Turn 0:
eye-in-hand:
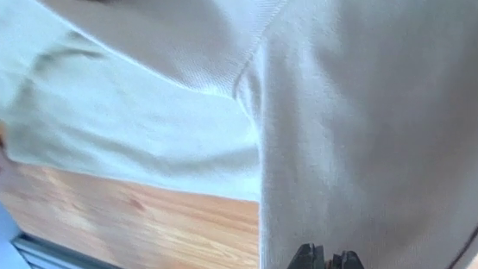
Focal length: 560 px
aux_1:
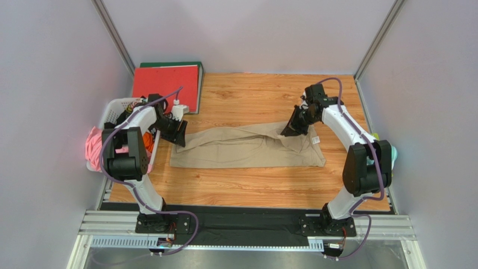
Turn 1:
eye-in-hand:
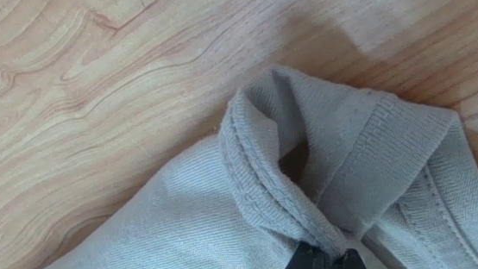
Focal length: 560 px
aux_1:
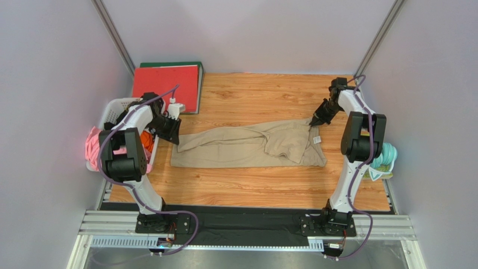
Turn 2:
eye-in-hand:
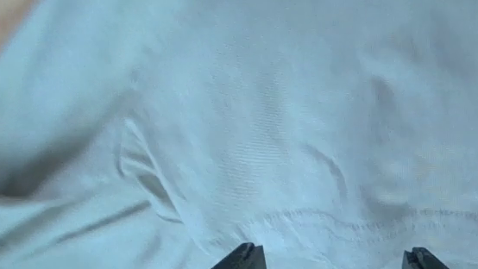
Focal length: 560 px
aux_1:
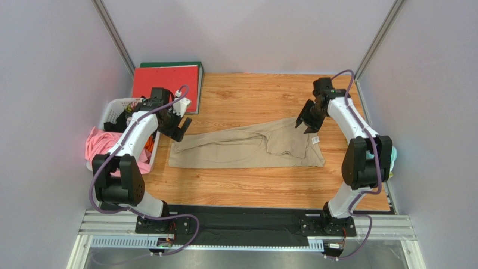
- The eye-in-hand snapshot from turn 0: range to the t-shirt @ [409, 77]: 22.4 centimetres.
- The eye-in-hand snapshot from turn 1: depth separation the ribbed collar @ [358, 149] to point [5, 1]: 3.2 centimetres.
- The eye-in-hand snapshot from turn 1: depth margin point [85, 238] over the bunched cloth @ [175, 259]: 4.3 centimetres.
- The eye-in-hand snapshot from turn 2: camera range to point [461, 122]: 21.9 centimetres.
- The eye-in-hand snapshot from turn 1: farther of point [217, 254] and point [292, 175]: Point [217, 254].
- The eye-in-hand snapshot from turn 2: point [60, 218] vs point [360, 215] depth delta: 9.8 centimetres.
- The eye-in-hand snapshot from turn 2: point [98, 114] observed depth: 30.2 centimetres.
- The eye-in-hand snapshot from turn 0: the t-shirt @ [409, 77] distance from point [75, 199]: 44.7 centimetres.
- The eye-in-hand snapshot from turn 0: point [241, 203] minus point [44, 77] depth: -6.0 centimetres.
